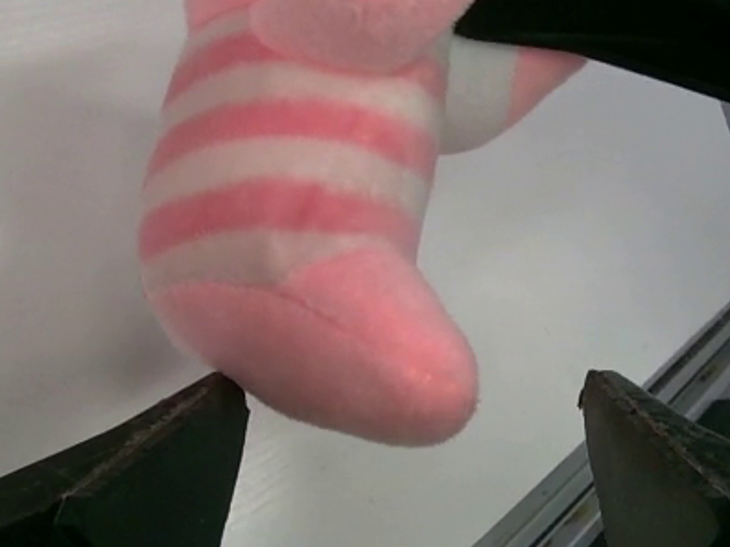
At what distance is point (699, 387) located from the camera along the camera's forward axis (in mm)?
472

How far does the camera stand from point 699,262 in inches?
19.51

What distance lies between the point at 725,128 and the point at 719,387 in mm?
213

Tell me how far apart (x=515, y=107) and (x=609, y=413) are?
0.10 meters

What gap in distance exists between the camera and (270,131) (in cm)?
13.3

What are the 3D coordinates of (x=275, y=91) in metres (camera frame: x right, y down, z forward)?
(-0.016, -0.033, 0.135)

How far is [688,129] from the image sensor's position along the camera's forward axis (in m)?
0.52

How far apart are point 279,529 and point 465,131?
0.565 ft

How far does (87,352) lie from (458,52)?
0.16m

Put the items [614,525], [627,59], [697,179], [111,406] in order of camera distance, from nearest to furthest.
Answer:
[614,525]
[627,59]
[111,406]
[697,179]

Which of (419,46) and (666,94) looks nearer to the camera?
(419,46)

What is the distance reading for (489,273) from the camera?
1.209ft

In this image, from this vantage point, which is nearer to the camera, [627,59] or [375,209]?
[375,209]

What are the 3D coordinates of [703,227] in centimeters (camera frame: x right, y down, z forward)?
(24.7, -3.4, 50.5)

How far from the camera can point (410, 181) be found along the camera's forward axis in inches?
5.67

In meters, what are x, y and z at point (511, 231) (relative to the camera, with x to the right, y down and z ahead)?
(0.079, -0.023, 0.385)

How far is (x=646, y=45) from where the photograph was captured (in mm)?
167

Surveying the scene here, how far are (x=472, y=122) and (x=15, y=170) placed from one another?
154 mm

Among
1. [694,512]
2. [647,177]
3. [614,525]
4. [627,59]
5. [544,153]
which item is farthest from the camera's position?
[647,177]

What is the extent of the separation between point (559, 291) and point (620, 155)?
119 mm

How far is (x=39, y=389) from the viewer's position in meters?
0.24

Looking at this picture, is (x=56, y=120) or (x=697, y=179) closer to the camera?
(x=56, y=120)

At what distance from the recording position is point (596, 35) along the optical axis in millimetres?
170
